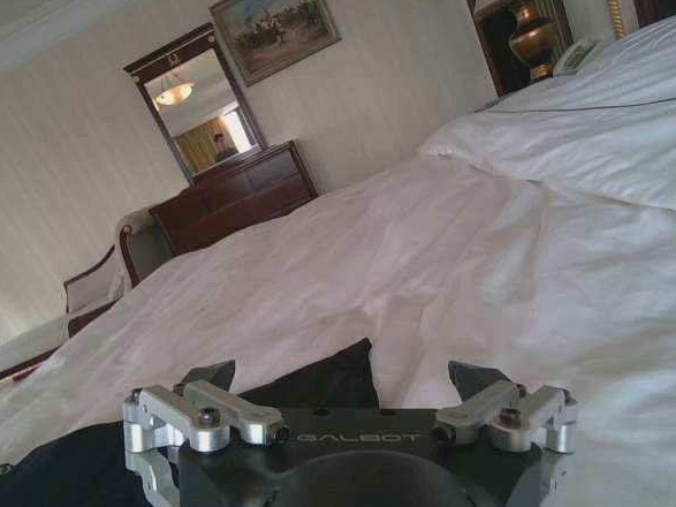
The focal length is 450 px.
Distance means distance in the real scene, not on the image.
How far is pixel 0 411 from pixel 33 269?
11.931 ft

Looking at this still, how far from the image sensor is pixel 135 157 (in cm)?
359.1

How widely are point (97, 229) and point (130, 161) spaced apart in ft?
2.166

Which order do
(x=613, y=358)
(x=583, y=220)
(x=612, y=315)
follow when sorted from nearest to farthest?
(x=613, y=358), (x=612, y=315), (x=583, y=220)

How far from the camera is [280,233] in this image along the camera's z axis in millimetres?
1322

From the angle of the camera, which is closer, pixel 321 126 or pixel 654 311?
pixel 654 311

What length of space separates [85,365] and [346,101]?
308.5cm

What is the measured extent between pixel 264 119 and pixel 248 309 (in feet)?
9.999

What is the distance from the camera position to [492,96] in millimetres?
3547

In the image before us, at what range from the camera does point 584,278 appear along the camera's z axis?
40.8 centimetres

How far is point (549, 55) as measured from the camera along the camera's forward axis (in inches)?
88.80

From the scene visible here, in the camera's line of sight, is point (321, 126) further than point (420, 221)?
Yes

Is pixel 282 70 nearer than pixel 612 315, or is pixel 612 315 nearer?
pixel 612 315

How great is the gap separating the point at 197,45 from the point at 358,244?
10.366 feet

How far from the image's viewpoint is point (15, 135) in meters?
3.512

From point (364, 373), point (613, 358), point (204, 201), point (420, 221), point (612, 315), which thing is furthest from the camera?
point (204, 201)

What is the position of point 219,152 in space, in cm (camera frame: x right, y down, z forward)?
(-94.6, -80.2, 358.0)

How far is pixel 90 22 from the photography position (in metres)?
3.330

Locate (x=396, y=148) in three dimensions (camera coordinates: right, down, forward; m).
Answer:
(0.467, -0.840, 3.645)

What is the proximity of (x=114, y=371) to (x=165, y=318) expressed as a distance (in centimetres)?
18.5

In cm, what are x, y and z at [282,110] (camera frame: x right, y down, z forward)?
(-43.4, -112.2, 354.4)

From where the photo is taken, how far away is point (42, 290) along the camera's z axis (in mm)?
3843

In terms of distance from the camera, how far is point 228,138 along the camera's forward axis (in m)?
3.557
